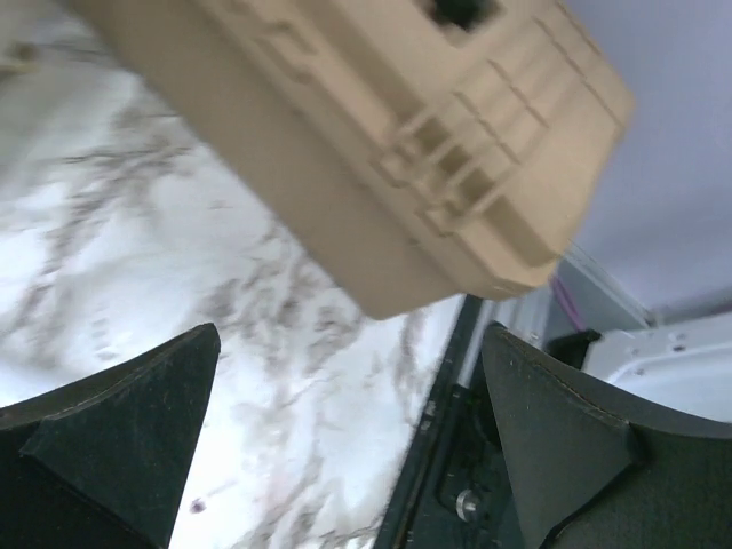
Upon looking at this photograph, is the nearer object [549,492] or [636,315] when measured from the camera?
[549,492]

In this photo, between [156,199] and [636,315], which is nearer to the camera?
[156,199]

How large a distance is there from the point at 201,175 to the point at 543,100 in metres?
0.28

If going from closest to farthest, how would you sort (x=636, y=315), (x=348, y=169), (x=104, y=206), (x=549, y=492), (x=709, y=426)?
1. (x=709, y=426)
2. (x=549, y=492)
3. (x=348, y=169)
4. (x=104, y=206)
5. (x=636, y=315)

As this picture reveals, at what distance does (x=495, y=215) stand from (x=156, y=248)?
0.26m

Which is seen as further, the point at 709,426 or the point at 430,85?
the point at 430,85

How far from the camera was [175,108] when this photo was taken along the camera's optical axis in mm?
385

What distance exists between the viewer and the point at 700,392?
266 millimetres

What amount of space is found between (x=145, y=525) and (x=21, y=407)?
0.04 metres

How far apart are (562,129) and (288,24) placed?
0.572 feet

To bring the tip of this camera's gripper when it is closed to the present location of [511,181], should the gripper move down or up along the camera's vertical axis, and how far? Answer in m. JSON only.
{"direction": "up", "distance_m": 0.072}

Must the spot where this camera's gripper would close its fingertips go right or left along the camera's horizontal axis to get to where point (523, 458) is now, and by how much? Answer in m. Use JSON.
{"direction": "right", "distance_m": 0.045}

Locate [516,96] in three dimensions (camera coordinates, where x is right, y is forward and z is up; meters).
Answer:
(0.087, 0.264, 0.109)

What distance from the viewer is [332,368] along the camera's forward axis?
1.280 feet

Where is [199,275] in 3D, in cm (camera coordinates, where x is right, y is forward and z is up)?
(-13.7, 35.9, 0.4)

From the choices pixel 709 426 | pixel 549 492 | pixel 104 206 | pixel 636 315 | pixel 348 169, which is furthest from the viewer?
pixel 636 315

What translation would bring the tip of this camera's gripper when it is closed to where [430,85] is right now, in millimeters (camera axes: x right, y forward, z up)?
(39, 85, 121)

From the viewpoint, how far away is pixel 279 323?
1.245 feet

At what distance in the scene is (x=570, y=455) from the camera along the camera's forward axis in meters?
0.09

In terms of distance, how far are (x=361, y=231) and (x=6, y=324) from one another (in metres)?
0.24

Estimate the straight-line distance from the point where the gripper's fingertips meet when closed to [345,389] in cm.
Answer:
25.4

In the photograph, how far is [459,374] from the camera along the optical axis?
18.03 inches

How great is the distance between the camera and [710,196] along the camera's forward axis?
497mm

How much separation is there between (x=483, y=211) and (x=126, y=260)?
0.857 feet

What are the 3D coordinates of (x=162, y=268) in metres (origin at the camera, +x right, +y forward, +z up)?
(-0.160, 0.346, 0.009)

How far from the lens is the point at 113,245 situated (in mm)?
334

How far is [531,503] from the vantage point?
0.11 metres
